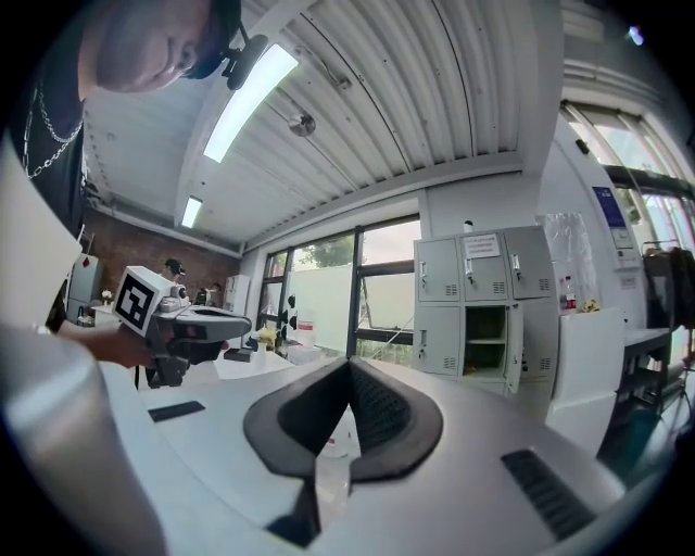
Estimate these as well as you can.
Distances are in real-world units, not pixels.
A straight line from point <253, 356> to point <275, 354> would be 0.37m long.
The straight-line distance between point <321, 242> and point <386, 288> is 1.47m.
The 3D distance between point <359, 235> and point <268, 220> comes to 1.93m.
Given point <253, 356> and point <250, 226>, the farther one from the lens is point <250, 226>.
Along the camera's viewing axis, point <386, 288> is 2.08m out.
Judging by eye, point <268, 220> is 2.98m from the camera.
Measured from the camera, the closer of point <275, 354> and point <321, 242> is point <275, 354>.
